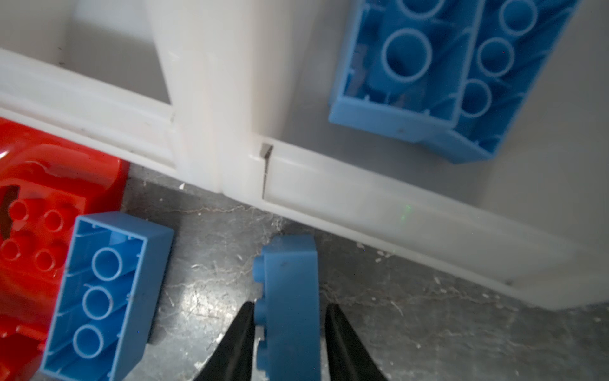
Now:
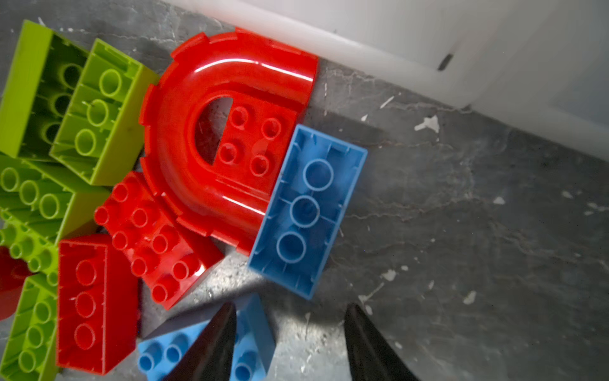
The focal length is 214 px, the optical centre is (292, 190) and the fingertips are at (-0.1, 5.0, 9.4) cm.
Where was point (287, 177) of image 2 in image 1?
[76, 270]
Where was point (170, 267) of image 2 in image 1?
out of view
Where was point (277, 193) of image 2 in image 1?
[64, 286]
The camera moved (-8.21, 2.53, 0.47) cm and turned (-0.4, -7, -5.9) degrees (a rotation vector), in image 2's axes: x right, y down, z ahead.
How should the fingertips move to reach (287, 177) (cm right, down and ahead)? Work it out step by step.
In image 1: (76, 270)
Lens distortion: small
Without the rotation = (76, 270) rotated by (0.4, 7, 5.9) degrees = (118, 241)
Shift in x = 118 − 287 = -169 px
Pixels from centre = 118 − 292 = -174 px
Depth = (focal length × move right − pixels from centre × move ahead) ÷ shift = (214 × (-8.21) − (-174) × 0.47) ÷ (-169) = (-1756.94 − (-81.78)) ÷ (-169) = -1675.16 ÷ (-169) = 9.9 cm
Right of the camera = (x − centre x) × depth ÷ focal length = (287 − 292) × 9.9 ÷ 214 = -0.2 cm
Down from the camera = (y − centre y) × depth ÷ focal length = (177 − 190) × 9.9 ÷ 214 = -0.6 cm
From the fingertips = (right, down, depth) − fingertips = (-0.2, -0.6, 9.9) − (-0.1, 5.0, 9.4) = (-0.1, -5.6, 0.5) cm
Between the fingers? no
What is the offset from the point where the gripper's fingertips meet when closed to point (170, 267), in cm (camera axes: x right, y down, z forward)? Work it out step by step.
In image 1: out of view, so can't triangulate
Depth ≈ 11.1 cm
Right of the camera ≈ -6.3 cm
Down from the camera ≈ 3.7 cm
From the fingertips = (right, down, depth) − fingertips = (-6.3, 3.7, 11.1) − (-0.1, 5.0, 9.4) = (-6.2, -1.3, 1.7) cm
Between the fingers? no
